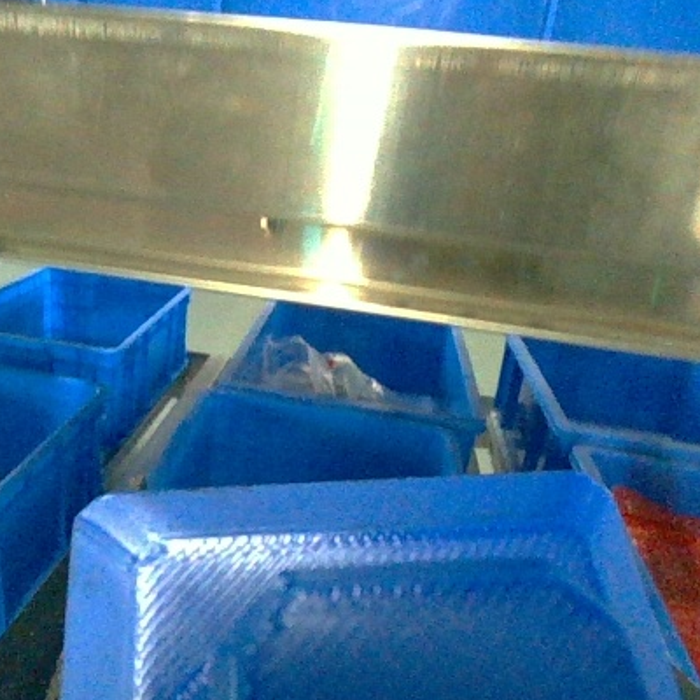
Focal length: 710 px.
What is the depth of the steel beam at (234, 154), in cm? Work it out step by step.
Physical size: about 9.9 cm
Edge pixels: (220, 289), (249, 19)
Size in the image = sqrt((249 - 220)^2 + (289 - 19)^2) = 272 px
Depth = focal length * physical size / size in the image = 710 * 9.9 / 272 = 25.8 cm
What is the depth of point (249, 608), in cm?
6.6
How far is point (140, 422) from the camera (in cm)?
118.2
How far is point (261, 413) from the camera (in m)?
0.922
